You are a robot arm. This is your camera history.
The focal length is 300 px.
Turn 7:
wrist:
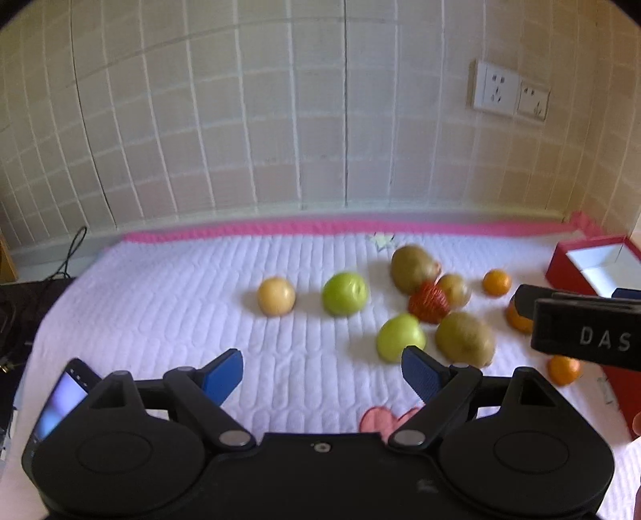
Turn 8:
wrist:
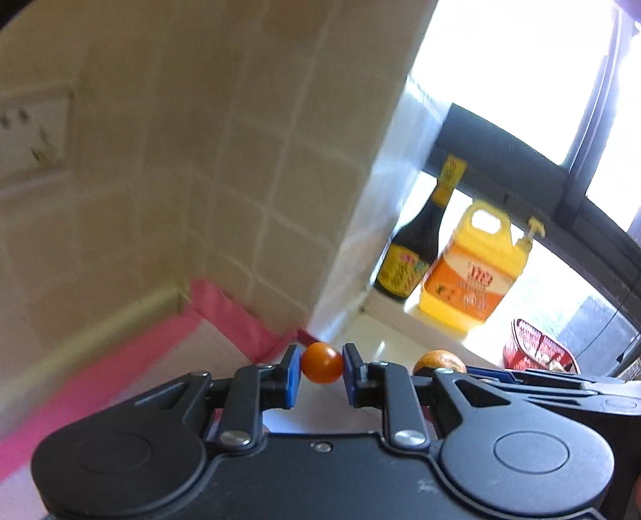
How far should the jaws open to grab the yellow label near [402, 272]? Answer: 0.072 metres
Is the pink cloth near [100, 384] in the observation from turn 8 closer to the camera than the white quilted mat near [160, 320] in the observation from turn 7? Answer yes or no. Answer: yes
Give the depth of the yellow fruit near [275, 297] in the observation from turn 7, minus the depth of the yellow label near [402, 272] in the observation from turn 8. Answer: -0.168 metres
